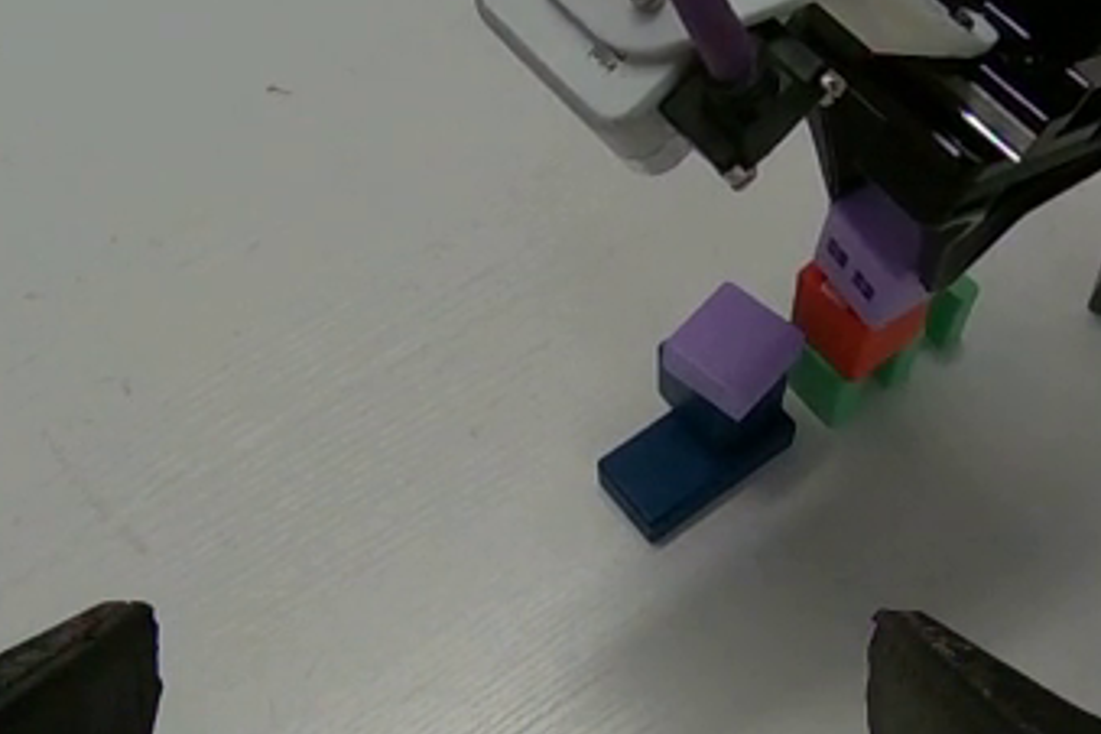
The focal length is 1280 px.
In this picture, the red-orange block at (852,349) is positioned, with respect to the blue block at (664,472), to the right.
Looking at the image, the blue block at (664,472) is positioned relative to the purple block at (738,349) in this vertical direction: down.
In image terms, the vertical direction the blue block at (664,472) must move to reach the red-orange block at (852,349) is up.
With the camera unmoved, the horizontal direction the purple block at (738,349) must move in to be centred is left.
